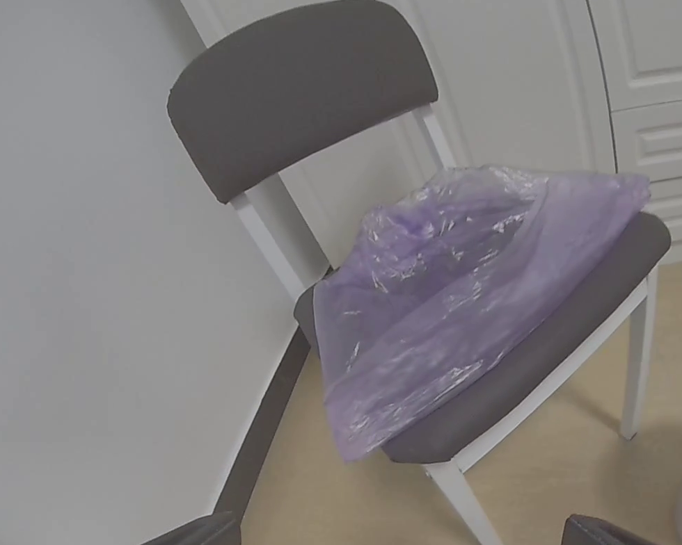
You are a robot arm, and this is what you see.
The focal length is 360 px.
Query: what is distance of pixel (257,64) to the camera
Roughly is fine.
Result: about 47 cm
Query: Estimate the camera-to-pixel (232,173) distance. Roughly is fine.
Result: about 48 cm
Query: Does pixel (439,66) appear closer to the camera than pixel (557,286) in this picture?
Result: nope
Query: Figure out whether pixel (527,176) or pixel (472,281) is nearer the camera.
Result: pixel (472,281)
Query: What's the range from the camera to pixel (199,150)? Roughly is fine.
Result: about 46 cm
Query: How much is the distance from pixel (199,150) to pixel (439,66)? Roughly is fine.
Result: about 53 cm
